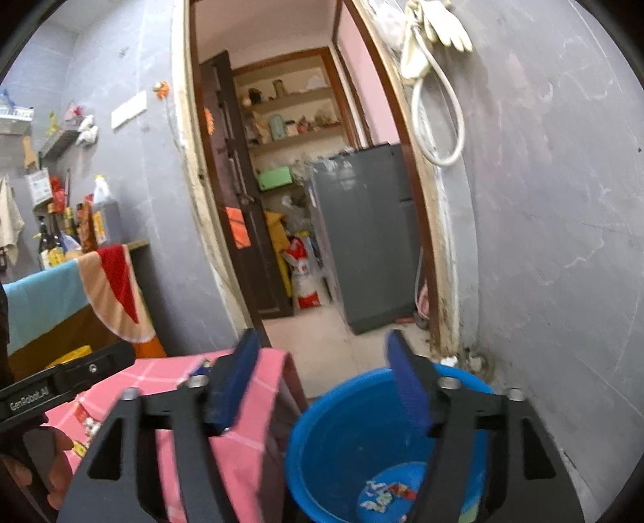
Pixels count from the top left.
distance from camera to point 170,139? Report lengths in centimeters. No need to be exact. Leave out the unit.
=> 60
How far are point 453,130 and point 315,118 from each other? Report lengths in centimeters. No need to be exact. Leave out the unit.
=> 147
How much distance separates the camera from point 315,118? Report lengths in centimeters. No need to be exact. Leave out the unit.
=> 176
Along the viewing direction, how far away is point 425,450? Report lengths in centimeters. No need to be exact. Leave out the unit.
=> 35
Find the distance between point 345,286 and the camera. Report lengths in centimeters. No need to be exact. Leave out the unit.
=> 113
Need depth of point 342,147 from the camera. Report lengths in centimeters. No need to be exact. Leave out the unit.
=> 187
Depth of point 350,132 from the viewer? Report lengths in centimeters. No need to be exact. Leave out the unit.
=> 170
